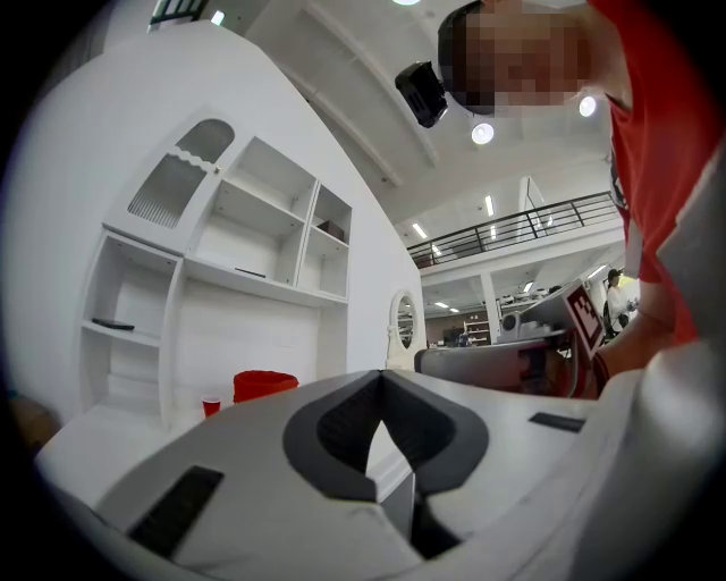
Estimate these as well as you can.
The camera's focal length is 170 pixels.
Measure the straight-line distance from the surface at [427, 394] to the surface at [236, 384]. -> about 20.1 inches
Find the real distance, not the image one, between the surface at [395, 348] and the surface at [243, 342]. -> about 48.5 inches
How far away from the viewer does the surface at [395, 348] sit? -> about 59.9 inches
